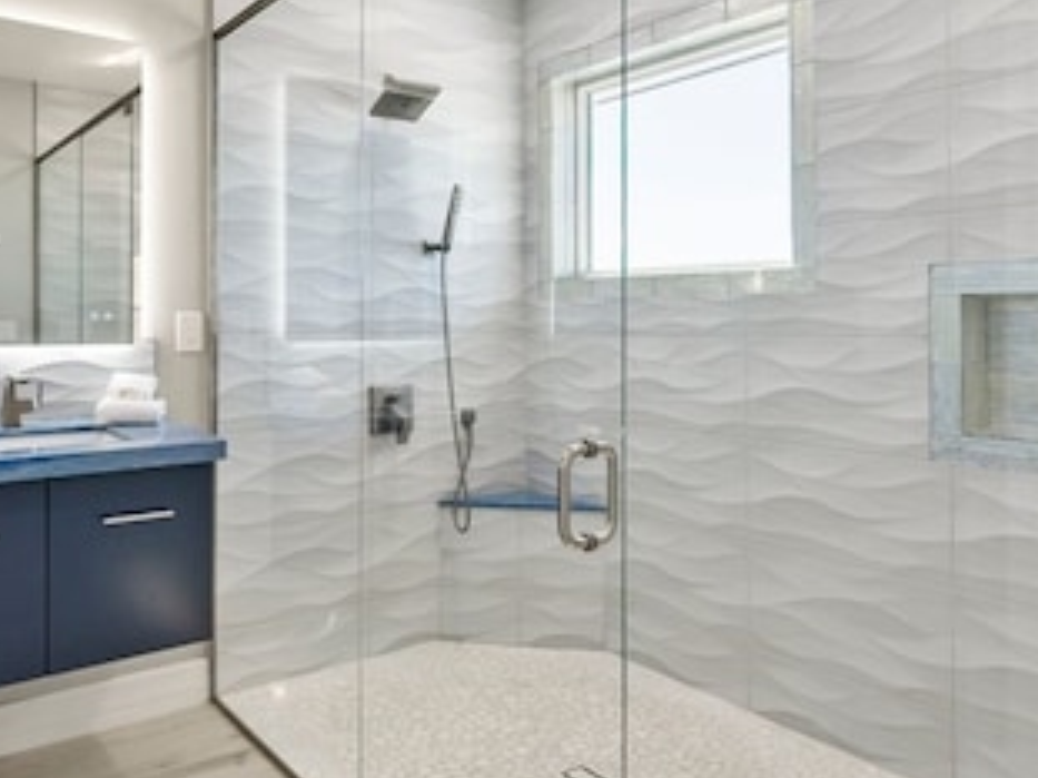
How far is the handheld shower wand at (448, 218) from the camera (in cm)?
218.0
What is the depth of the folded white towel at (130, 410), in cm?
248.2
